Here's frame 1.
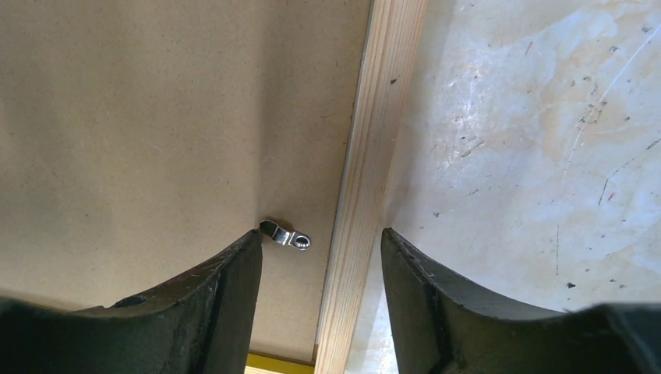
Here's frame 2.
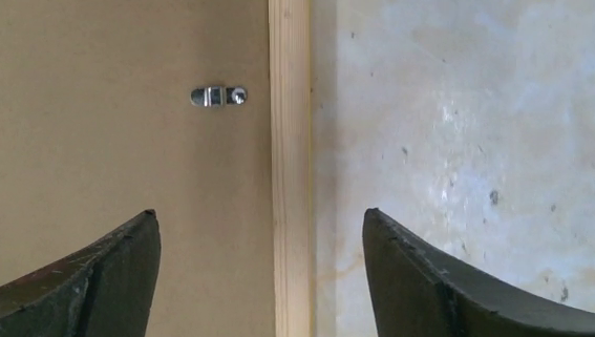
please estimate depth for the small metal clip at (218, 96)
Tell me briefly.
About 192 millimetres.

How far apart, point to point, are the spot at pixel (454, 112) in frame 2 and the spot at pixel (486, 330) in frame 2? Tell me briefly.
approx 141 millimetres

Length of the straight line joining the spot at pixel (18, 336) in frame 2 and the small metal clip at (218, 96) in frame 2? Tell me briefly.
approx 142 millimetres

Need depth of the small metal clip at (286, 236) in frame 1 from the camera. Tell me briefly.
152 millimetres.

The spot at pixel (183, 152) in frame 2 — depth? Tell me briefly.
Close to 200 millimetres.

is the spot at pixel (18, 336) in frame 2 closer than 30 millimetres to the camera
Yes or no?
no

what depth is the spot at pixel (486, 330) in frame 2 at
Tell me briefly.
Roughly 68 millimetres from the viewpoint.

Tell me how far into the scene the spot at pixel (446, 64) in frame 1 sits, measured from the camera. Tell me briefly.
Roughly 122 millimetres from the viewpoint.

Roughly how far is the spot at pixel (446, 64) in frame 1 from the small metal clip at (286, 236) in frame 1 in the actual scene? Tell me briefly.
Just about 96 millimetres.

